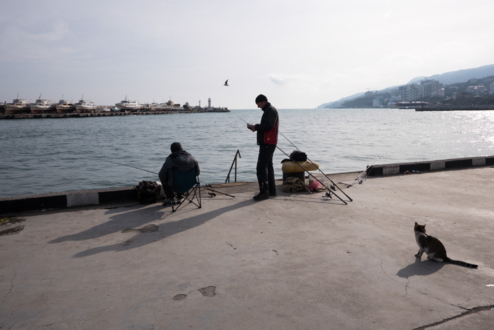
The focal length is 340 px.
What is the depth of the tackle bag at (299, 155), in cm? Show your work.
Endpoints: (289, 156), (306, 155)
Physical size ≈ 34.9 cm
Size in pixels = sqrt((306 - 289)^2 + (156 - 155)^2) = 17 px
Depth = focal length * physical size / size in pixels = 340 * 34.9 / 17 = 698.0 cm
